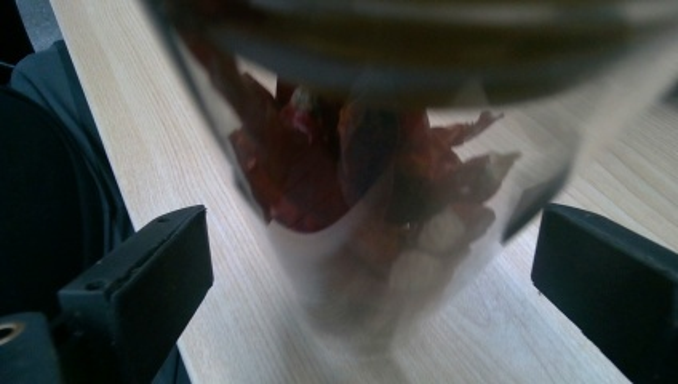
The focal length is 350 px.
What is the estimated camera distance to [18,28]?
1.186 feet

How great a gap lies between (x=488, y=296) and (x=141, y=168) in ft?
0.638

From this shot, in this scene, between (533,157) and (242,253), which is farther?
(533,157)

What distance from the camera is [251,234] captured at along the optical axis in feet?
0.575

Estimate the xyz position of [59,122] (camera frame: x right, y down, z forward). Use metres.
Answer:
(-0.198, -0.049, 0.245)

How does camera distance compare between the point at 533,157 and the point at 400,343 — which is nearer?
the point at 400,343

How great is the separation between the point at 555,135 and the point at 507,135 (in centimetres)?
2.8

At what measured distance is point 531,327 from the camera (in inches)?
5.94

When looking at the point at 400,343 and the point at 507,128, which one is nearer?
the point at 400,343

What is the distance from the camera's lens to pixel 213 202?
0.185m

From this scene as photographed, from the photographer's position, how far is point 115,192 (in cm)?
19.6

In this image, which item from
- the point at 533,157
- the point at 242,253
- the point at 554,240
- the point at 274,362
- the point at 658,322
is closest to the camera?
the point at 658,322

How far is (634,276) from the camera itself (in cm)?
6.3

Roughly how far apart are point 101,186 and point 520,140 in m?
0.247

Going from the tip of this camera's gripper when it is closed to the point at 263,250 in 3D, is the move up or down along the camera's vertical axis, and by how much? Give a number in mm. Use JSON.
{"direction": "down", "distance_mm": 22}

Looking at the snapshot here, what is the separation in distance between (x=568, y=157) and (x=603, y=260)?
15.5cm

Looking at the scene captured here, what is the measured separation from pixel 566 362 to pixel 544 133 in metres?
0.127

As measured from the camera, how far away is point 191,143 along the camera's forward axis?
20.7cm

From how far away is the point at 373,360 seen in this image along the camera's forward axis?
0.476ft

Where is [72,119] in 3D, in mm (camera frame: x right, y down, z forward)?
(-193, -53, 251)

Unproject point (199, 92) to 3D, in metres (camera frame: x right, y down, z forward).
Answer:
(-0.092, -0.066, 0.229)

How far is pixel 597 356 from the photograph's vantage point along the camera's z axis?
5.69 inches

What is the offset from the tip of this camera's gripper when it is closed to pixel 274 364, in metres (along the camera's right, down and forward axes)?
(-0.036, 0.065, 0.032)

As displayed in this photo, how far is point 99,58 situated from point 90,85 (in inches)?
1.12

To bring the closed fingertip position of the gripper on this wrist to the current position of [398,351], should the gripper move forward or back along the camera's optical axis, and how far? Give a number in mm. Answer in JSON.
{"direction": "forward", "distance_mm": 35}

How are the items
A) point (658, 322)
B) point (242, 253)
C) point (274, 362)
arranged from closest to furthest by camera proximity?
point (658, 322), point (274, 362), point (242, 253)

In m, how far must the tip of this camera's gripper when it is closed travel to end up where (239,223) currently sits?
0.090
